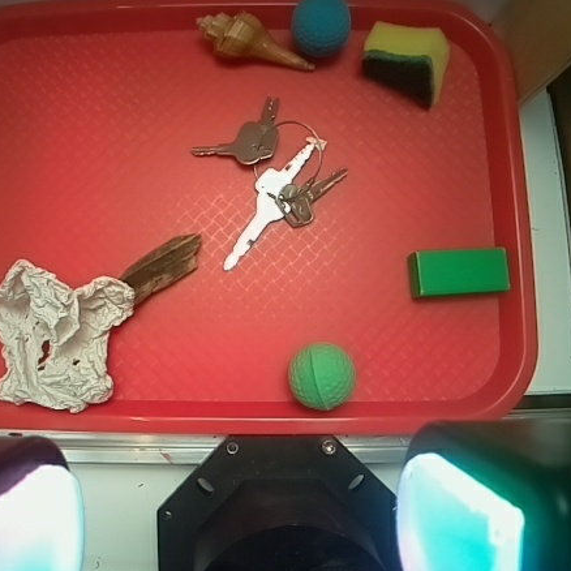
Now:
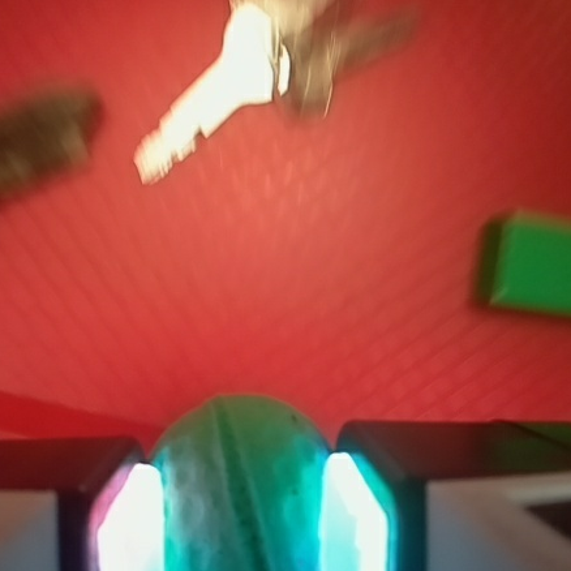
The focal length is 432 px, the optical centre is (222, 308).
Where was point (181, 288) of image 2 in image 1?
[255, 322]
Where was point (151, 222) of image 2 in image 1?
[234, 290]
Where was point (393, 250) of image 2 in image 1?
[363, 280]
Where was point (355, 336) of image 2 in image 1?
[354, 330]
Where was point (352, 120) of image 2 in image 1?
[326, 219]
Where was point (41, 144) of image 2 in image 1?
[174, 262]
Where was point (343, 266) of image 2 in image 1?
[338, 294]
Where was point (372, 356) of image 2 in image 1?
[365, 339]
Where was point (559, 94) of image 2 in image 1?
[435, 178]
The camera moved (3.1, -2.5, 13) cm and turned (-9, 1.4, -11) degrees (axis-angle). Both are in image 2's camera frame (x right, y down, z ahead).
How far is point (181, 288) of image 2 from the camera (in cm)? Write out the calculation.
Same point in image 1: (255, 322)
Lens distortion: small
Without the rotation = (255, 322) rotated by (9, -1.4, 11) degrees = (248, 259)
Disparity in x = 248 - 181 = 67 px
Pixels from centre = 248 - 222 = 26 px
Depth = (focal length × move right - pixels from centre × move ahead) / disparity = (432 × 3.1 - 26 × 13) / 67 = (1339.2 - 338) / 67 = 1001.2 / 67 = 14.9 cm
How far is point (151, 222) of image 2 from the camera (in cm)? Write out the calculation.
Same point in image 1: (234, 290)
Lens distortion: small
Without the rotation = (234, 290) rotated by (9, -1.4, 11) degrees = (233, 223)
Disparity in x = 233 - 151 = 82 px
Pixels from centre = 233 - 222 = 11 px
Depth = (focal length × move right - pixels from centre × move ahead) / disparity = (432 × 3.1 - 11 × 13) / 82 = (1339.2 - 143) / 82 = 1196.2 / 82 = 14.6 cm
